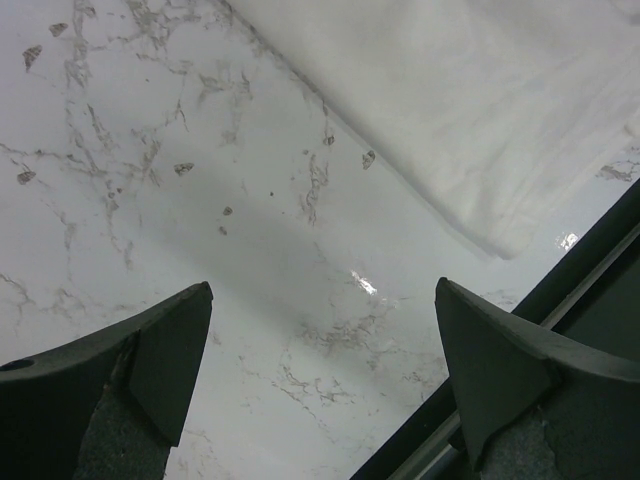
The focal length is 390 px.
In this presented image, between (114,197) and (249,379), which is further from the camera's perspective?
(249,379)

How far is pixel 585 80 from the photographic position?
0.733 feet

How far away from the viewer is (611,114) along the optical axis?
0.753 ft

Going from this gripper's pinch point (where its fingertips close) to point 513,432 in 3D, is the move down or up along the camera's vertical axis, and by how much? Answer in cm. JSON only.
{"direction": "down", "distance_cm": 2.5}

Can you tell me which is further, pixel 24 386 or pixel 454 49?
pixel 454 49

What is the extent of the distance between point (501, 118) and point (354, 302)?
0.139 metres

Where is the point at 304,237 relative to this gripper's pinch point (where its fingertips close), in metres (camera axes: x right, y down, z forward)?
(-0.011, -0.021, 0.084)

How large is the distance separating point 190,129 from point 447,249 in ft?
0.545

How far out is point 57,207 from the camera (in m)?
0.218

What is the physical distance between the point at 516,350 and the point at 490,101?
177 mm

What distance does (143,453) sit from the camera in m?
0.094

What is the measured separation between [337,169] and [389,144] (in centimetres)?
3.3

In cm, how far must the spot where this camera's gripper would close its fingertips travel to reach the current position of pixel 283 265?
9.1

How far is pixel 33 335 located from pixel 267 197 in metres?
0.166

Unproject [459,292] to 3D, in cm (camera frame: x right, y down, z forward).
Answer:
(4.3, 1.7, 12.6)

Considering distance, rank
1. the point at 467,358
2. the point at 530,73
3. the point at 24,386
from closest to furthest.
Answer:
the point at 24,386
the point at 467,358
the point at 530,73

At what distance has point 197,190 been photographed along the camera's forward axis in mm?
222

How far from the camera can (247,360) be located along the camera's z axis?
25.1cm

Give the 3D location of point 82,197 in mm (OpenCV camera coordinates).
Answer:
(-137, -25, 218)

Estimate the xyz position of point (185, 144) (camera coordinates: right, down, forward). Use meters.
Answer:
(-0.077, -0.054, 0.216)

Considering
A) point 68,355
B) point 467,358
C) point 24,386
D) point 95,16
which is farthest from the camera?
point 95,16

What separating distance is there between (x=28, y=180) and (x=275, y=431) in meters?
0.215

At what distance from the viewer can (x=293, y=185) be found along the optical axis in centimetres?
22.6

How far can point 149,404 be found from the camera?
0.097 metres

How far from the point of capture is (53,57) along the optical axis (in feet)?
0.656

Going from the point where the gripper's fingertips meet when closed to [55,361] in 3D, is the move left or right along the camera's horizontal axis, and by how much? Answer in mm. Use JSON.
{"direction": "left", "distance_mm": 51}

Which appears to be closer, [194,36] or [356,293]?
[194,36]
